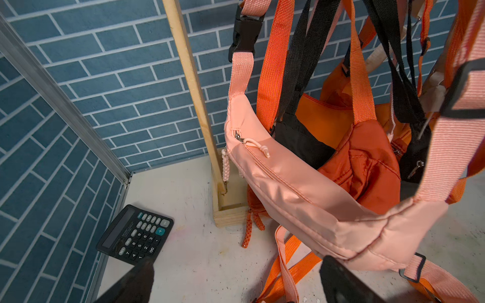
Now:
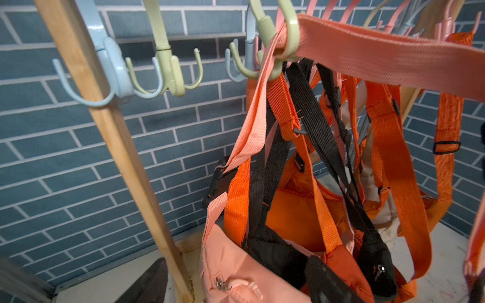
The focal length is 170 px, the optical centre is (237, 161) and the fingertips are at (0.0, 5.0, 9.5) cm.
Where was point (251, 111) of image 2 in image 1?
out of view
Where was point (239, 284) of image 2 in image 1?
[253, 144]
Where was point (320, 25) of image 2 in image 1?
out of view
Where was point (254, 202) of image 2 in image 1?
[287, 84]
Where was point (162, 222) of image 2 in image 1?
[206, 112]
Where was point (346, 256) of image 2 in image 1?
[378, 130]
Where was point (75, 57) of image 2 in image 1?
out of view
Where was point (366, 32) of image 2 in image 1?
out of view
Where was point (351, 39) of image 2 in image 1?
out of view
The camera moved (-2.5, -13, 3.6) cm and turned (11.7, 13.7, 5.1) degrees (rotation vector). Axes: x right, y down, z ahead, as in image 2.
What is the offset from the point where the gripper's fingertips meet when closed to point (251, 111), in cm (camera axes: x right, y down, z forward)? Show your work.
Match in image 1: out of view, so can't triangulate
Depth ≈ 15.4 cm
Right of the camera ≈ 1.3 cm
Down from the camera ≈ -4.2 cm
From the fingertips = (right, down, depth) - fingertips = (1.3, -4.2, 15.4) - (0.0, 5.0, 9.5) = (1.3, -9.2, 5.9) cm
Between the fingers? no
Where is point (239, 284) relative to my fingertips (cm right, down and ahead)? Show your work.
Match in image 1: (253, 144)
Lens distortion: small, but non-square pixels can throw off triangulation
Depth ≈ 23.9 cm
Right of the camera ≈ 0.3 cm
Down from the camera ≈ 16.0 cm
From the fingertips = (right, down, depth) - fingertips = (0.3, 16.0, 23.9) - (0.0, 5.0, 9.5) = (0.3, 11.0, 14.4) cm
Between the fingers? no
